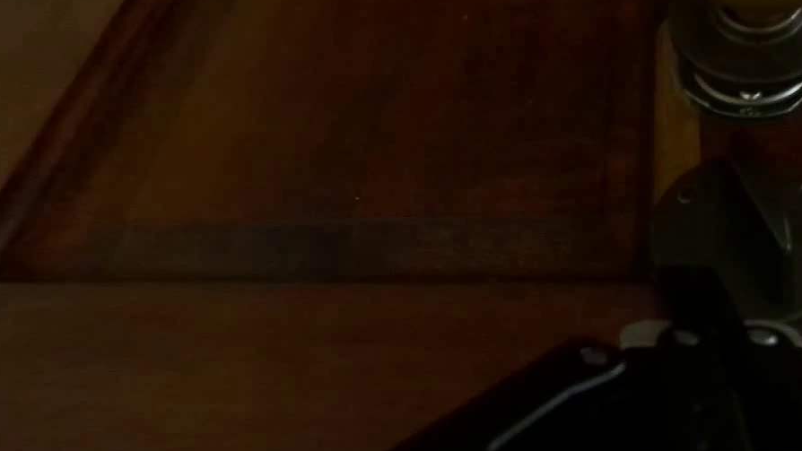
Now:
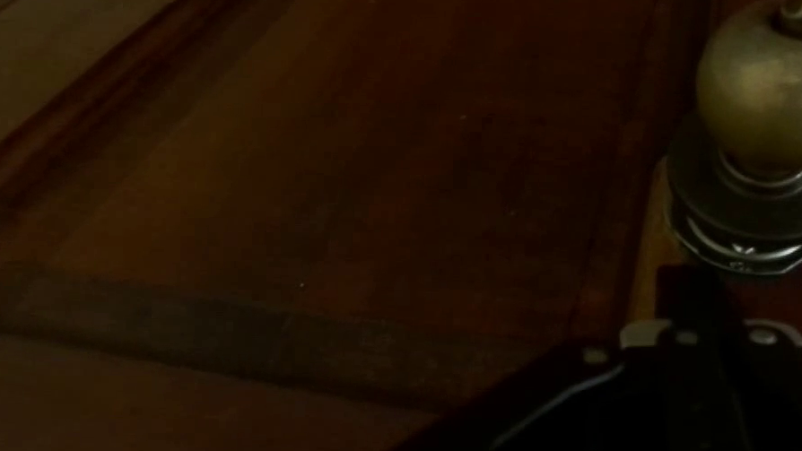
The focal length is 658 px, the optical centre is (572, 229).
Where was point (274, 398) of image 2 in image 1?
[362, 294]
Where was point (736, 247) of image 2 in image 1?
[744, 94]
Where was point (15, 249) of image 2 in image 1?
[94, 211]
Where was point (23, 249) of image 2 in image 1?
[101, 210]
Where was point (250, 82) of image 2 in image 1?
[255, 19]
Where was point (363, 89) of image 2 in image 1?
[364, 6]
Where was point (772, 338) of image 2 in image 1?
on the gripper
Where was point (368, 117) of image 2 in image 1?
[375, 34]
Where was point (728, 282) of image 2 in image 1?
[740, 128]
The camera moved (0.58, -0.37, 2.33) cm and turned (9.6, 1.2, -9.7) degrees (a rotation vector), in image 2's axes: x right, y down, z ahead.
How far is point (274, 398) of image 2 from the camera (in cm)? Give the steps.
In image 1: (362, 294)
Lens distortion: small
With the camera's turn undone = (362, 294) rotated by (-9.6, -1.2, 9.7) degrees = (323, 369)
Parallax in x = 323 − 274 = 49 px
Pixels from centre = 323 − 572 = -249 px
Depth = (focal length × move right − pixels from centre × move ahead) / parallax = (658 × 0.58 − (-249) × 2.33) / 49 = (381.64 − (-580.17)) / 49 = 961.81 / 49 = 19.6 cm
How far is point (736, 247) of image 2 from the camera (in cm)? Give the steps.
In image 1: (744, 94)
Lens distortion: small
With the camera's turn undone = (744, 94) rotated by (-9.6, -1.2, 9.7) degrees = (737, 235)
Parallax in y = 235 − 247 = -12 px
Pixels from centre = 235 − 229 = 6 px
Depth = (focal length × move down − pixels from centre × move ahead) / parallax = (658 × (-0.37) − 6 × 2.33) / (-12) = (-243.46 − 13.98) / (-12) = -257.44 / (-12) = 21.5 cm
